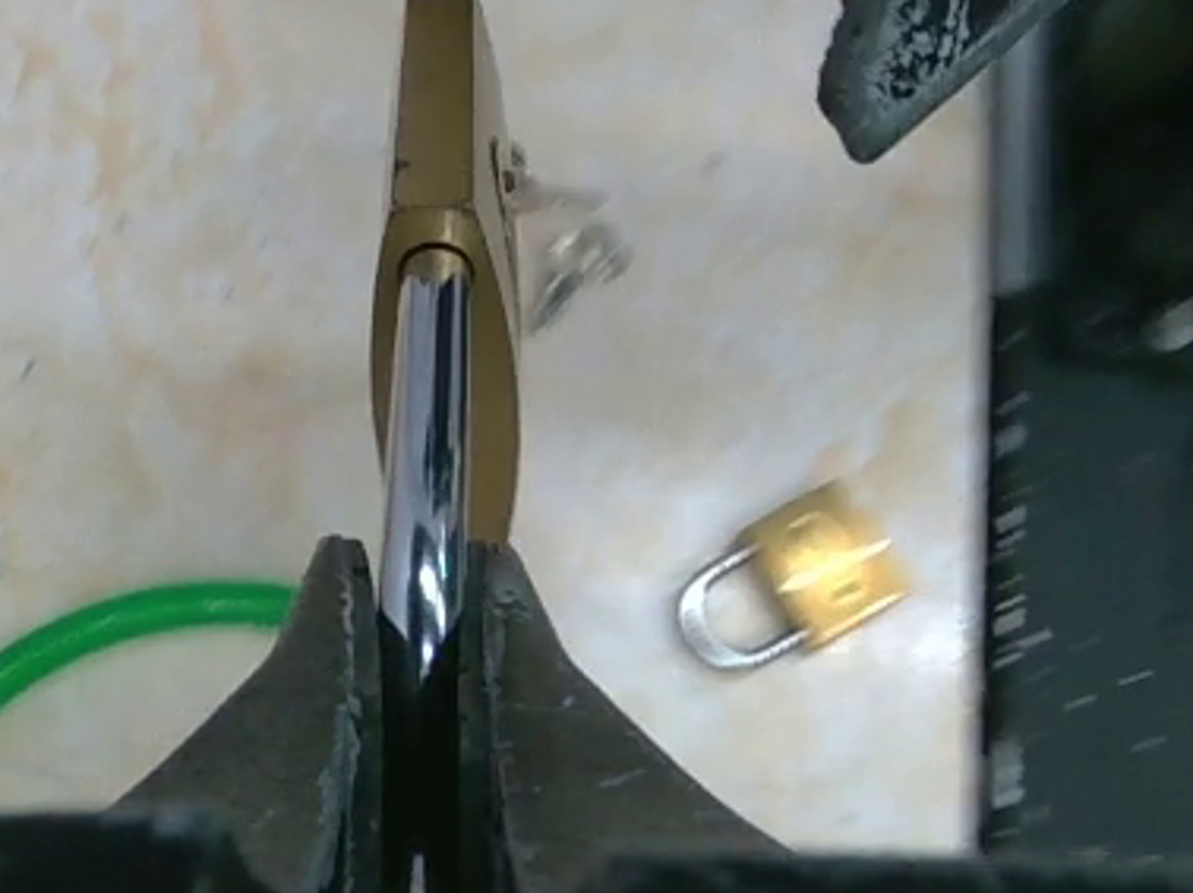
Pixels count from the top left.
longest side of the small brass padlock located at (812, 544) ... 62 mm
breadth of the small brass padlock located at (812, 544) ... 35 mm
